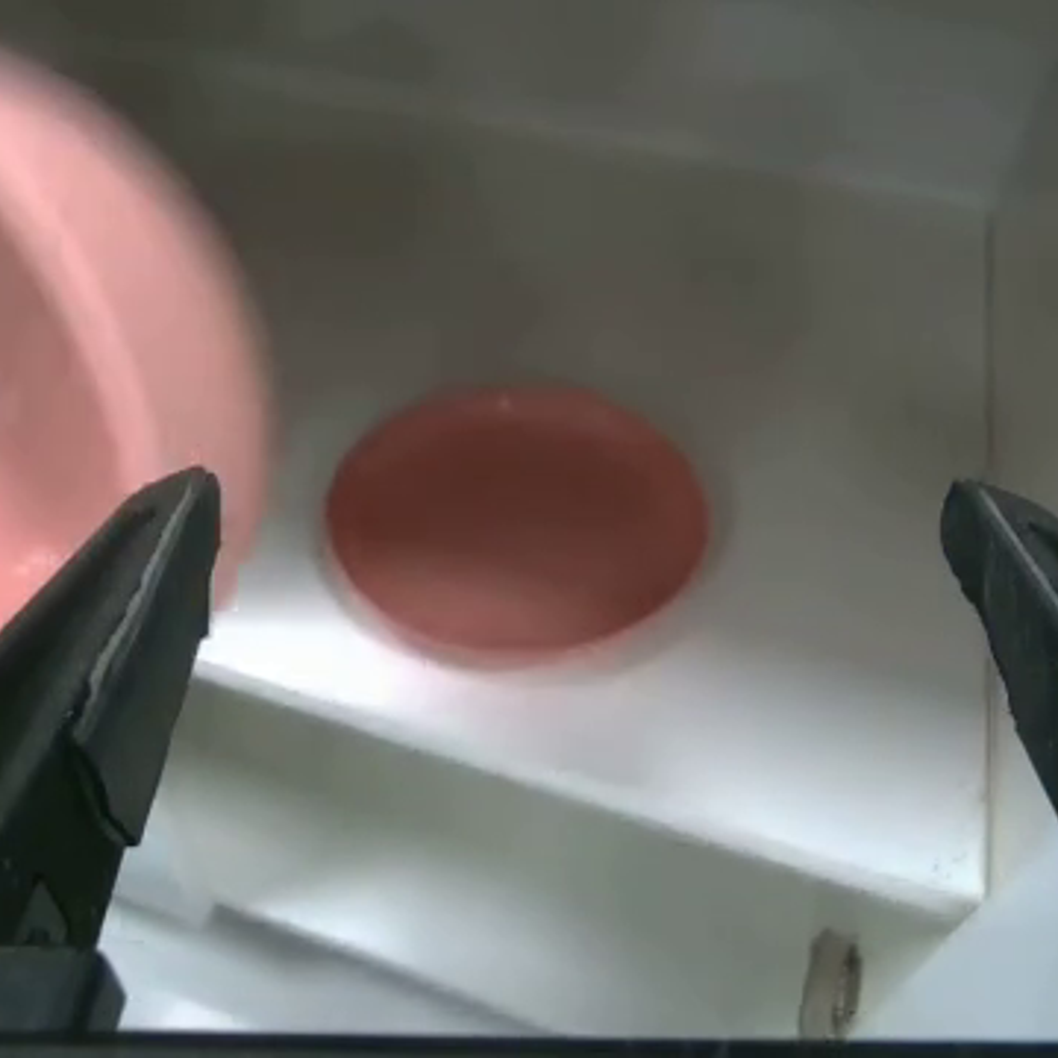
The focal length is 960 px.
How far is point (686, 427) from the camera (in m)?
0.535
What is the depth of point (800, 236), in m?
0.678
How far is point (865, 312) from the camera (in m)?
0.614
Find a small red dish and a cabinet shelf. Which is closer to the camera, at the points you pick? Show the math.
Small red dish: pixel (518, 527), depth: about 46.8 cm
Cabinet shelf: pixel (759, 768), depth: about 38.8 cm
Compare the depths: 38.8 < 46.8
Closer to the camera: cabinet shelf
